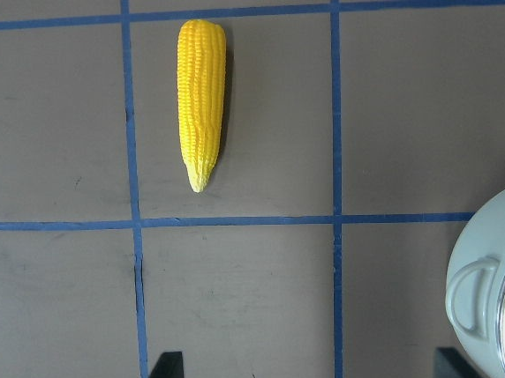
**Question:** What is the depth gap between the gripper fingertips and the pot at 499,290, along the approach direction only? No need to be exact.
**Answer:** Approximately 18 cm.

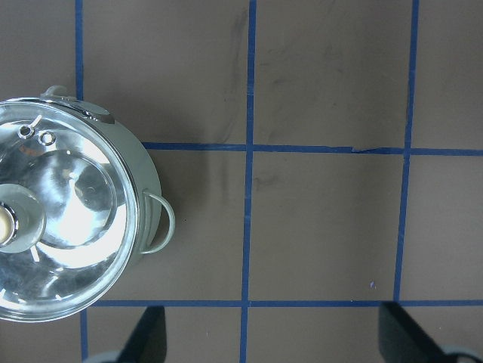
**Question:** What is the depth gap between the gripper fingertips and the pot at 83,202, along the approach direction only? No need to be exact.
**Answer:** Approximately 26 cm.

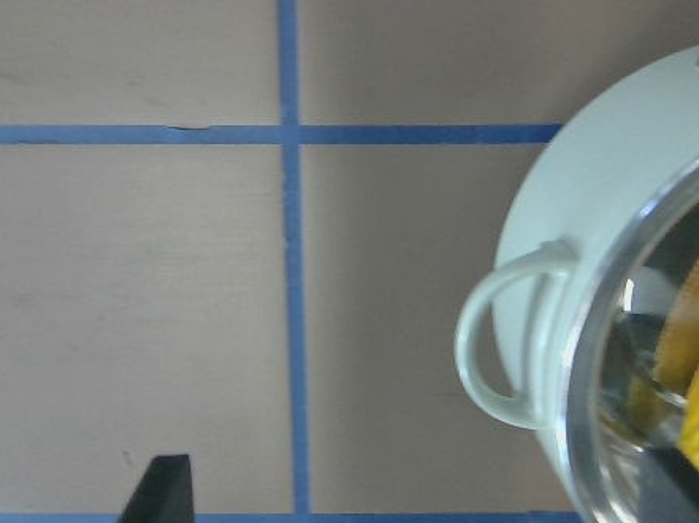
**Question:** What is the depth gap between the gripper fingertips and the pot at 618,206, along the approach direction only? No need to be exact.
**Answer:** Approximately 11 cm.

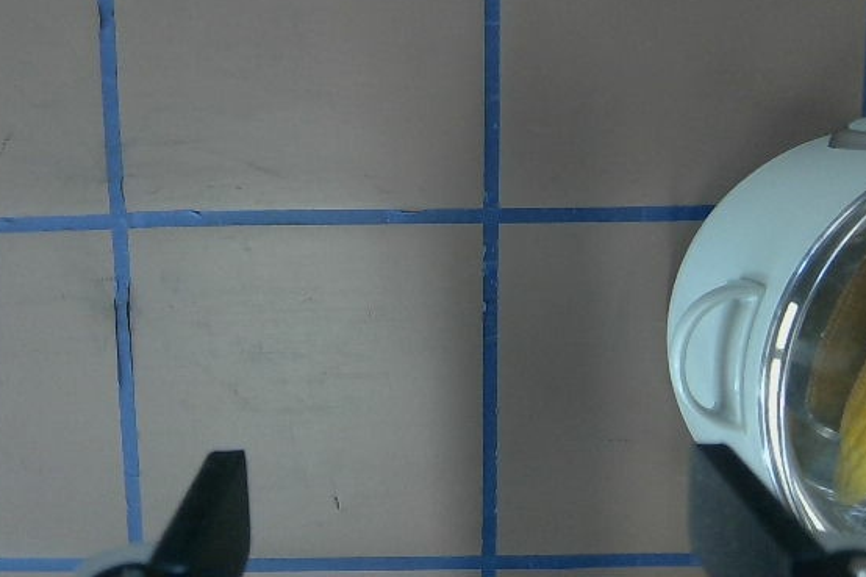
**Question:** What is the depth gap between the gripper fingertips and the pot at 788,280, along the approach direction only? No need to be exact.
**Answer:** Approximately 18 cm.

